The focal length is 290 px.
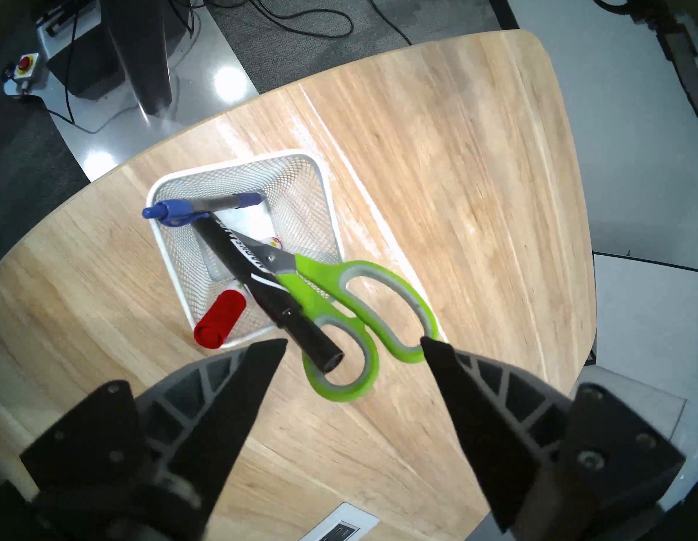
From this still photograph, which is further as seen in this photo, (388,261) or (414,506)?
(414,506)

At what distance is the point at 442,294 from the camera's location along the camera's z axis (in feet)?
1.287

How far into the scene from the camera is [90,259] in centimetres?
19.9

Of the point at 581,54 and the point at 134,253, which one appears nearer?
the point at 134,253

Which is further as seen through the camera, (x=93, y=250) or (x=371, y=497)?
(x=371, y=497)

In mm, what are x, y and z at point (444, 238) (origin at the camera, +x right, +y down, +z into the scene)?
(127, -43, 375)

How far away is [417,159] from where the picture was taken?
331mm

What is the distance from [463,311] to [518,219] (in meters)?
0.186

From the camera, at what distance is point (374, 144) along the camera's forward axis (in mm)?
301

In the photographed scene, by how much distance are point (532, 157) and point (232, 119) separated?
0.471 m

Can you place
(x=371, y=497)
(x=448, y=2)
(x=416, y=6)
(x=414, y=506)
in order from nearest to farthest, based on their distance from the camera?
1. (x=371, y=497)
2. (x=414, y=506)
3. (x=416, y=6)
4. (x=448, y=2)

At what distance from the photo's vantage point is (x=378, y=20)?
1.037 metres

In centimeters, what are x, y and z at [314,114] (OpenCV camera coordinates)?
(-3.3, -15.1, 26.4)

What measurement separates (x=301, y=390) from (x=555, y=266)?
21.99 inches

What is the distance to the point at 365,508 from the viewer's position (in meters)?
0.410

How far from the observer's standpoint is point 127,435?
0.055 metres

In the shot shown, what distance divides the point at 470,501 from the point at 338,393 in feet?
2.401

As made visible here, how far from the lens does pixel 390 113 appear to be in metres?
0.303

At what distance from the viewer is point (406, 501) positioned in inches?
18.09

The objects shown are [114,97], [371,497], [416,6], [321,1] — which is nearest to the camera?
[371,497]

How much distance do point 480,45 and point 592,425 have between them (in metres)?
0.481

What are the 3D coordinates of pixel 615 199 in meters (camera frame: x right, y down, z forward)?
(1.709, -0.455, 1.525)

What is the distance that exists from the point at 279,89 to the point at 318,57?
0.943 m
